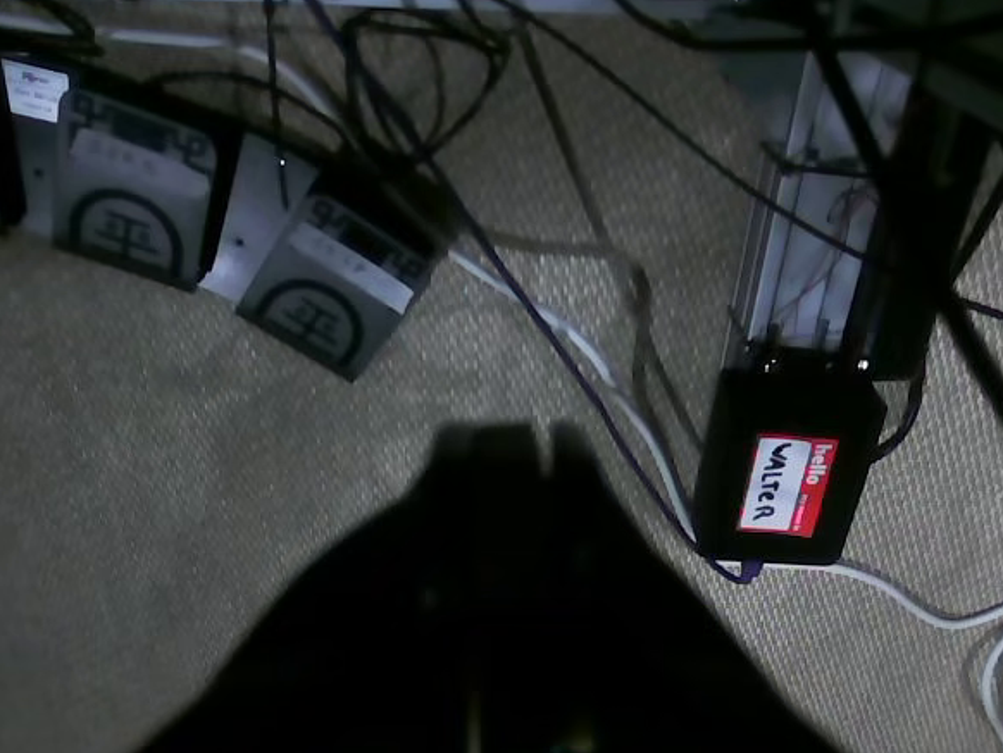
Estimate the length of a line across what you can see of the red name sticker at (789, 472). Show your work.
True span ≈ 6.7 cm
Edge pixels: (777, 532), (798, 436)
Span in the image = √((798 − 777)² + (532 − 436)²) = 98 px
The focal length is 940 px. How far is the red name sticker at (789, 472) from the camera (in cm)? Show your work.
Distance = focal length × true span ÷ span in the image = 940 × 6.7 ÷ 98 = 64.3 cm
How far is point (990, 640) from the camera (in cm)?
76.5
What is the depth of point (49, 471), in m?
0.704
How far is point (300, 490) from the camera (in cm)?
70.3
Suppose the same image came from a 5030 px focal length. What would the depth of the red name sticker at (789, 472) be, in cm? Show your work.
Distance = focal length × true span ÷ span in the image = 5030 × 6.7 ÷ 98 = 343.9 cm
